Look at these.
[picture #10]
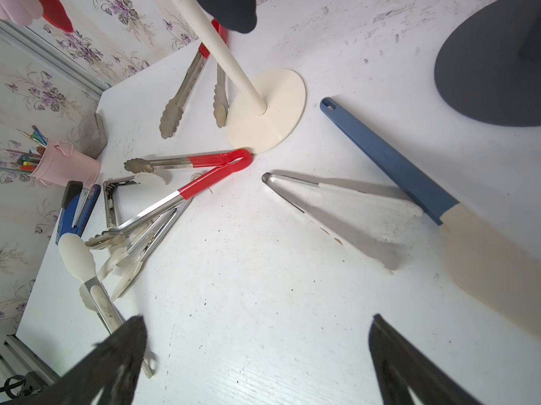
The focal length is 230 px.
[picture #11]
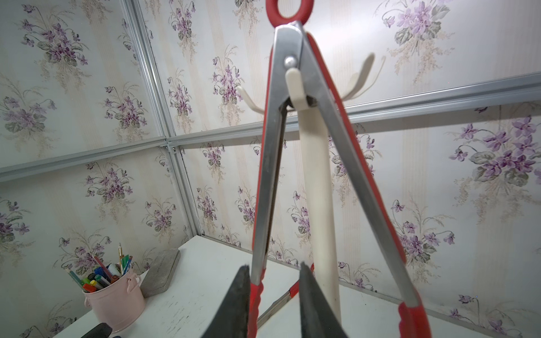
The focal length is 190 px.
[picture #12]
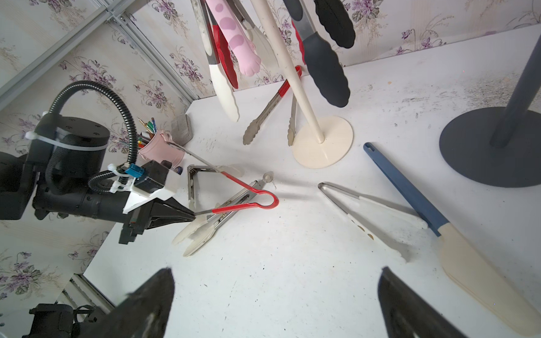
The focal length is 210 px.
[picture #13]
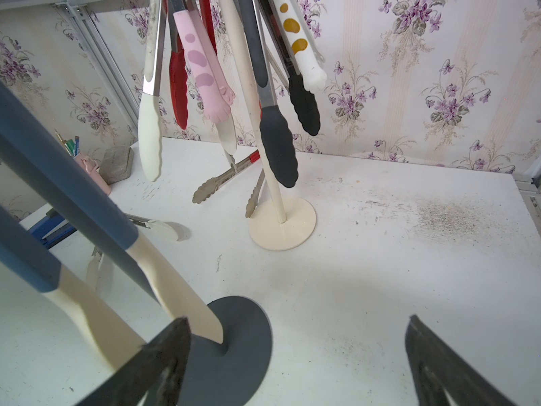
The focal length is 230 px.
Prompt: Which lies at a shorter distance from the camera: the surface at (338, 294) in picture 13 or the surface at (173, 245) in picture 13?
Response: The surface at (338, 294) in picture 13.

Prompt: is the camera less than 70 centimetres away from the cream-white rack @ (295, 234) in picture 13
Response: Yep.

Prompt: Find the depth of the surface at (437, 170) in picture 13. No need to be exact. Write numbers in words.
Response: Forty-nine centimetres.

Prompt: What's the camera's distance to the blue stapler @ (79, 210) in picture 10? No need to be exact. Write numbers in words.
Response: Fifty-one centimetres.

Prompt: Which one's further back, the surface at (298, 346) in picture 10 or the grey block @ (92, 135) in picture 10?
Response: The grey block @ (92, 135) in picture 10.

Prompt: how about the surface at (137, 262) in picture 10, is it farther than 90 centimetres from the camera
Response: Nope.

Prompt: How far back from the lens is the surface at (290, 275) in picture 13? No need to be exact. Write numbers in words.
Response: Thirty-eight centimetres.

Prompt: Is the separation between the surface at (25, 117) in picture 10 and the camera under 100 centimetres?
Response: Yep.

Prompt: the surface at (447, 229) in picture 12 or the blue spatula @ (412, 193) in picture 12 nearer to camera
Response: The surface at (447, 229) in picture 12.

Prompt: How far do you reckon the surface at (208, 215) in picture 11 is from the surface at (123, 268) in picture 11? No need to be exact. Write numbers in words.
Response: Thirty-one centimetres.

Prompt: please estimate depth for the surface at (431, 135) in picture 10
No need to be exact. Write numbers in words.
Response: Twenty-four centimetres.

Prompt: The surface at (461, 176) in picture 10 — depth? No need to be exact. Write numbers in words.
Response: Twenty-two centimetres.

